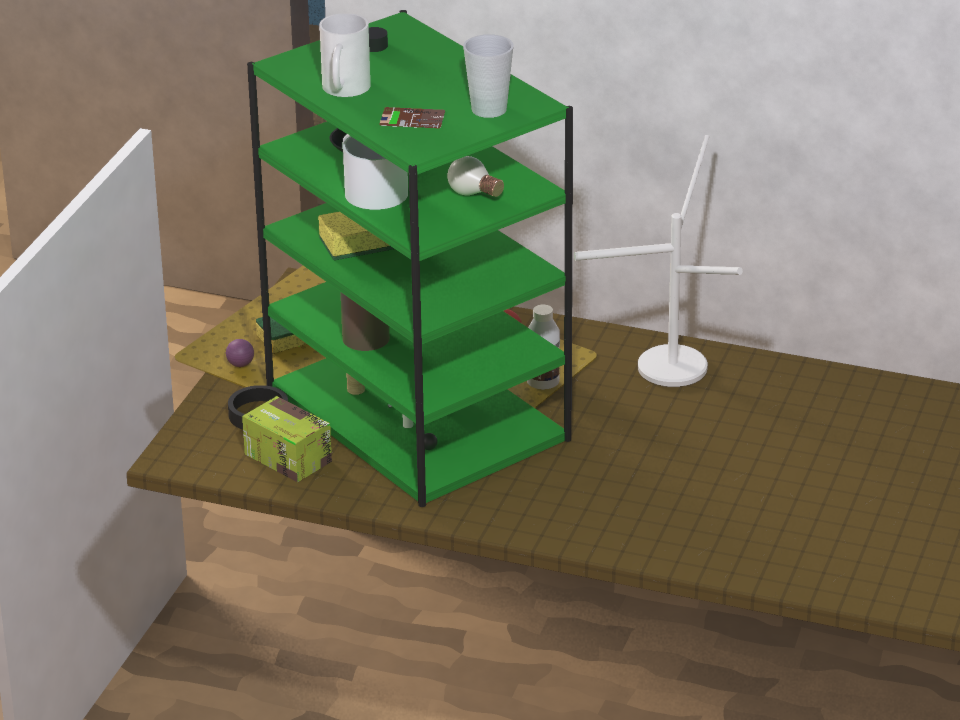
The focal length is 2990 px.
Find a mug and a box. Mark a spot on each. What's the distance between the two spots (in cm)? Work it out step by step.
Mug: pixel (371, 177), depth ≈ 420.5 cm
Box: pixel (287, 438), depth ≈ 438.6 cm
Gap across the image ≈ 39.4 cm
Depth gap = 438.6 - 420.5 = 18.1 cm
Straight-line distance = √(gap across the image² + depth gap²) = √(39.4² + 18.1²) = 43.4 cm
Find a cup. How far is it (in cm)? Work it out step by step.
Location: (488, 73)
Edges: (480, 116), (489, 34)
Size in pixels = √((489 - 480)² + (116 - 34)²) = 82 px
Real size ≈ 11.6 cm
Depth = focal length · real size / size in pixels = 2990 · 11.6 / 82 = 423.0 cm
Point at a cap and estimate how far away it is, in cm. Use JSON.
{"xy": [377, 39], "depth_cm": 433.5}
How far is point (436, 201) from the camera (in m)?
4.25
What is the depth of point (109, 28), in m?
5.95
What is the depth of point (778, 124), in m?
4.76
